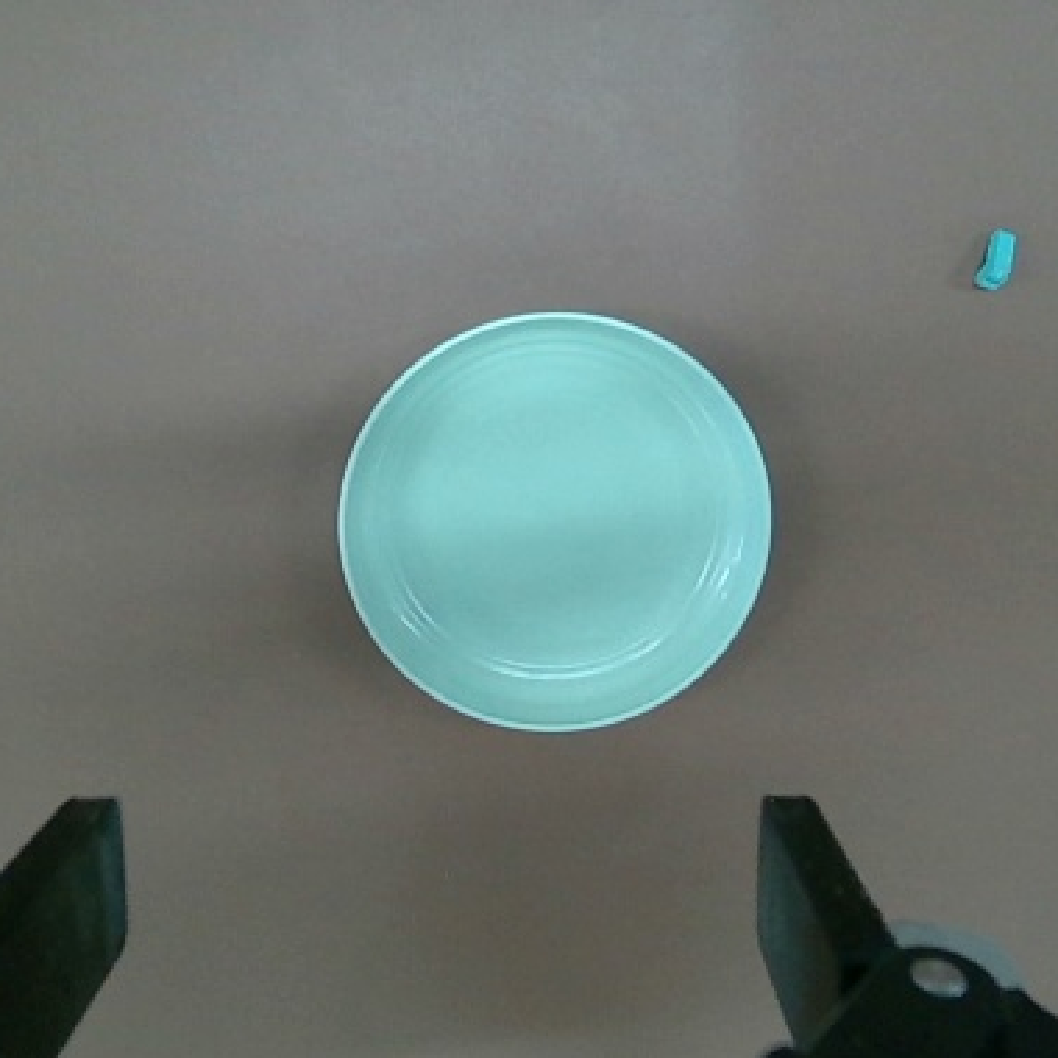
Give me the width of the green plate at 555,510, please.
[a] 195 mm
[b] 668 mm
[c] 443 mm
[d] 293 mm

[a] 195 mm

